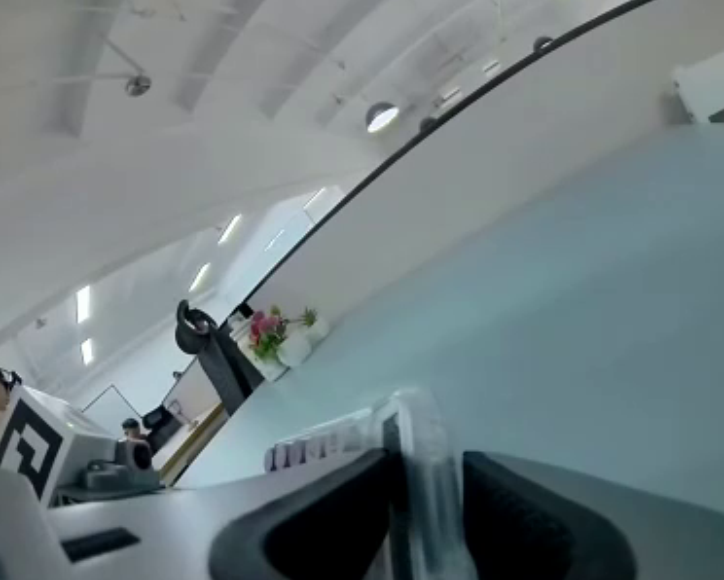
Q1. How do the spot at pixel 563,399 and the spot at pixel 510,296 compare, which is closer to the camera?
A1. The spot at pixel 563,399.

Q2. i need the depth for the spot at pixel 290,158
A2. Approx. 435.1 centimeters.

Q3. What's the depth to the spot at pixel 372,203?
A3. Approx. 69.5 centimeters.

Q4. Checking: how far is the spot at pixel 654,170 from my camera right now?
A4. Approx. 26.0 centimeters.

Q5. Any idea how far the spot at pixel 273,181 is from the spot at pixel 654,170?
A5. Approx. 424.7 centimeters.

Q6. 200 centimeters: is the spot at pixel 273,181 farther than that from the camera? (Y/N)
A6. Y.

